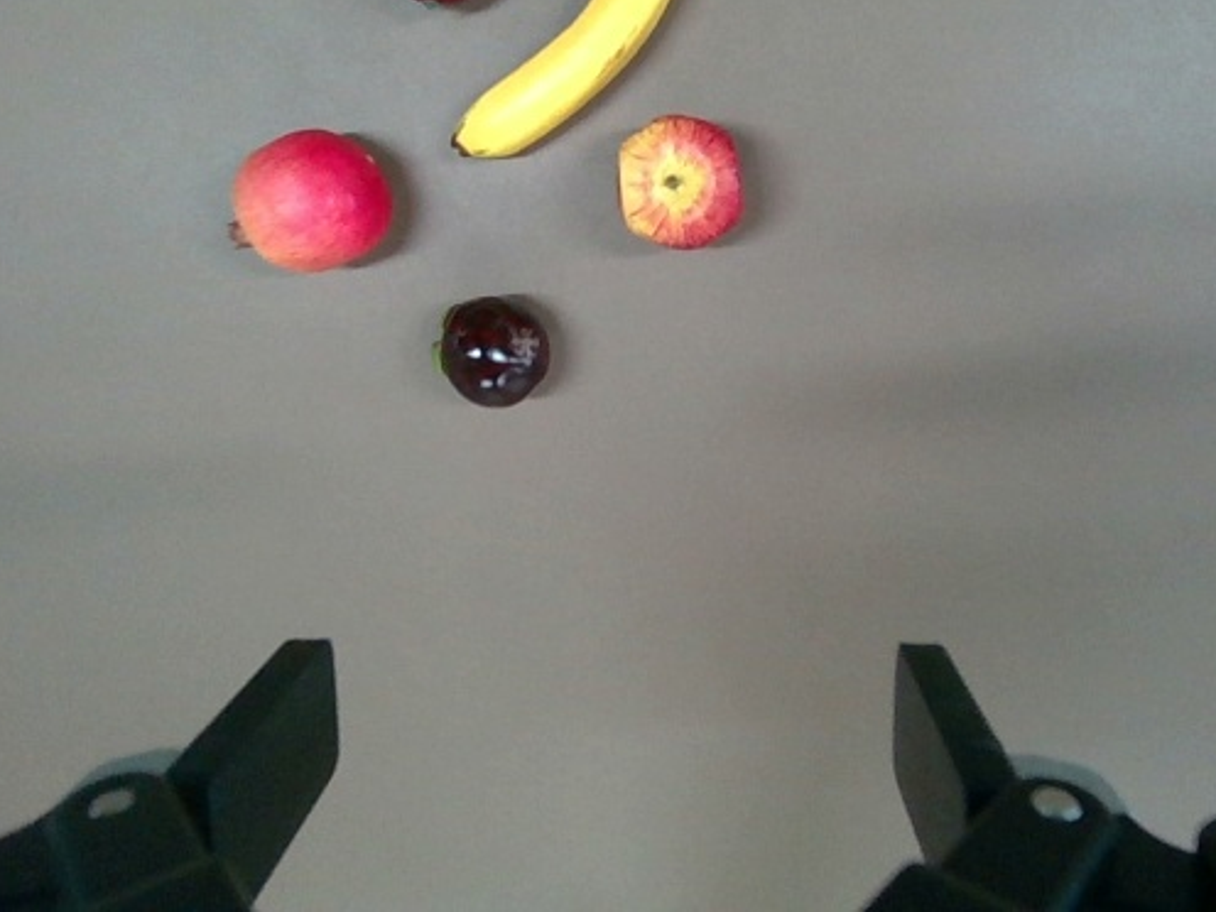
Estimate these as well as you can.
The direct distance between the small dark round fruit at (496,349) and the banana at (582,60) works out to 159 millimeters.
The small dark round fruit at (496,349) measures 61 millimeters across.
